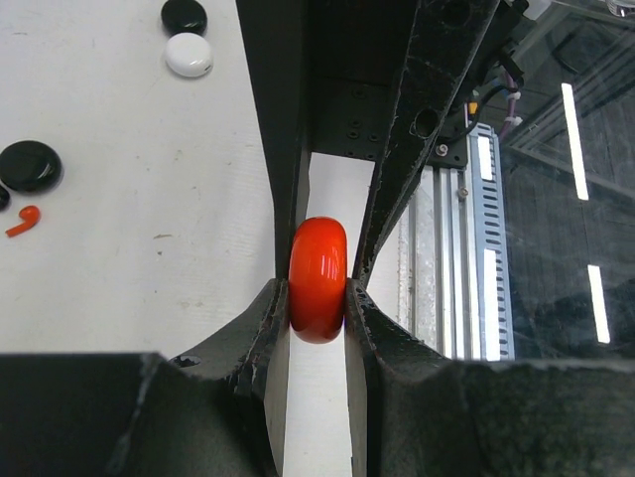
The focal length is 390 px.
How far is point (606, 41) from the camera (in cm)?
58.9
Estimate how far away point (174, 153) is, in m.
0.388
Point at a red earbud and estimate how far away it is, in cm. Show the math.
Pixel: (30, 214)
Opposite edges: (9, 236), (37, 208)
Span in pixels = √((37 - 9)² + (236 - 208)²) = 40 px
Physical span ≈ 3.2 cm
Distance from the camera = focal length × physical span / span in pixels = 390 × 3.2 / 40 = 31.2 cm
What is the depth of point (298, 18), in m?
0.117
